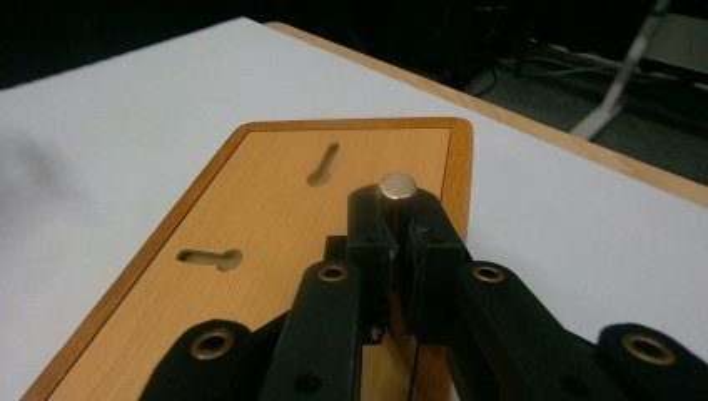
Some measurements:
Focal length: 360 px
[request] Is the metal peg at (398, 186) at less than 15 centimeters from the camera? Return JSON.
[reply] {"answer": true}
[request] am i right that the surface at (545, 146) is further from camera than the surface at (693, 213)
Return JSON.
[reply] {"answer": true}
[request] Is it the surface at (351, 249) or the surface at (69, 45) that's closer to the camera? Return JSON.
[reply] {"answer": "surface at (351, 249)"}
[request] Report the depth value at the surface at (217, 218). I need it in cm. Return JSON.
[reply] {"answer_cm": 13.5}
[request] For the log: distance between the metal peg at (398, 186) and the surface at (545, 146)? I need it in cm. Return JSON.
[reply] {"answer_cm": 28.0}
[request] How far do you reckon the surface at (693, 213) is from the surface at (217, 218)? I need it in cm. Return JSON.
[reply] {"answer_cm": 32.7}
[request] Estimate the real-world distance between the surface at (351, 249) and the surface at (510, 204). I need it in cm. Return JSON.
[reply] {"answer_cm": 23.4}
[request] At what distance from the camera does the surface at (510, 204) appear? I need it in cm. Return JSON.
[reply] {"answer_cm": 27.6}
